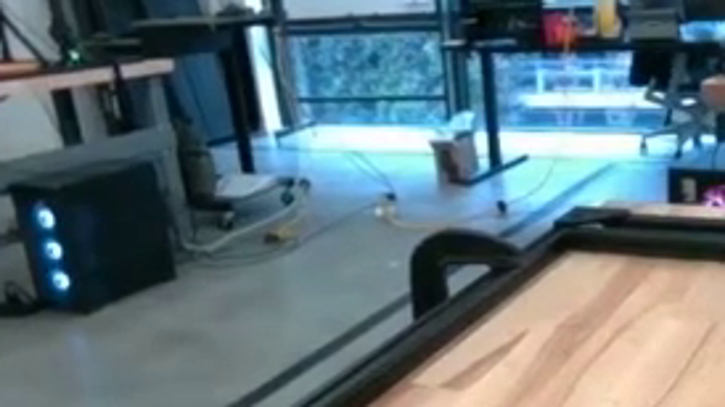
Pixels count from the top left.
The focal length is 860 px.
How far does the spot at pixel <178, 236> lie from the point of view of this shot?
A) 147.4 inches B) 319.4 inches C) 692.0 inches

A

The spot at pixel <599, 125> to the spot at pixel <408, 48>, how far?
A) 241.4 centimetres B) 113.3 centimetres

B

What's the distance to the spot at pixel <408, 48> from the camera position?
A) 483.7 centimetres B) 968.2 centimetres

A

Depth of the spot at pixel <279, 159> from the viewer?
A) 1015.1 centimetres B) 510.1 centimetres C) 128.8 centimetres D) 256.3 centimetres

B

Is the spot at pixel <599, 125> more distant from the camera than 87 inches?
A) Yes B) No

A

